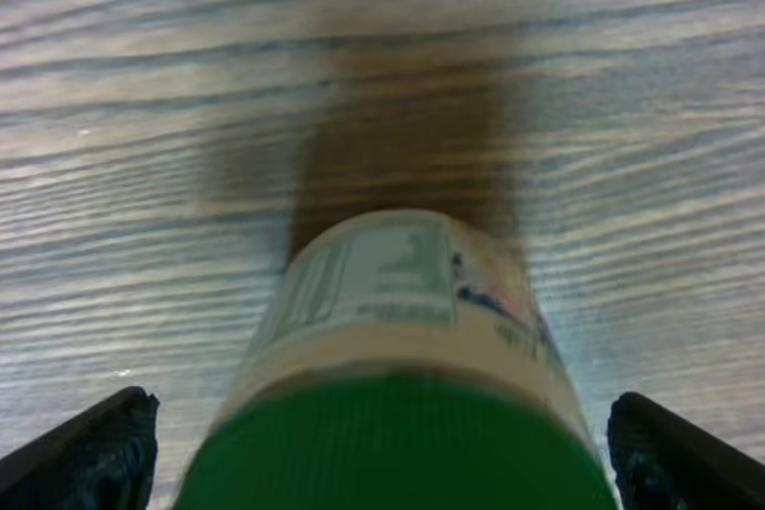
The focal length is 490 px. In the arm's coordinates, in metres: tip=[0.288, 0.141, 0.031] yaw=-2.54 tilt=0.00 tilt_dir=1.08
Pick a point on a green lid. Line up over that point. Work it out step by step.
Green lid: at (405, 441)
Where the gripper would land: (396, 306)
Error right in the picture ~ 0.001 m
Error up in the picture ~ 0.027 m (measured parallel to the ground, though from here the point appears below the landing spot)
Picture right, in the arm's axes = (cos(yaw), sin(yaw)) = (cos(-2.54), sin(-2.54)) = (-0.824, -0.566)
Picture up, in the arm's axes = (-sin(yaw), cos(yaw)) = (0.566, -0.824)
Move = error right * picture right + error up * picture up = 0.001 * (-0.824, -0.566) + 0.027 * (0.566, -0.824) = (0.014, -0.023) m
Target = tip + move = (0.288, 0.141) + (0.014, -0.023) = (0.302, 0.118) m
Length of the move = sqrt(0.014**2 + (-0.023)**2) = 0.027 m
Lined up before moving (within 0.02 m)? 0.027 >= 0.02, so no
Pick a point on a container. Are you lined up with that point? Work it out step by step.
Container: at (402, 405)
Where the gripper would land: (396, 306)
Error right in the picture ~ 0.001 m
Error up in the picture ~ 0.027 m (measured parallel to the ground, though from here the point appears below the landing spot)
Picture right, in the arm's axes = (cos(yaw), sin(yaw)) = (cos(-2.54), sin(-2.54)) = (-0.824, -0.566)
Picture up, in the arm's axes = (-sin(yaw), cos(yaw)) = (0.566, -0.824)
Move = error right * picture right + error up * picture up = 0.001 * (-0.824, -0.566) + 0.027 * (0.566, -0.824) = (0.014, -0.023) m
Target = tip + move = (0.288, 0.141) + (0.014, -0.023) = (0.302, 0.118) m
Length of the move = sqrt(0.014**2 + (-0.023)**2) = 0.027 m
Lined up (within 0.02 m)? 0.027 >= 0.02, so no
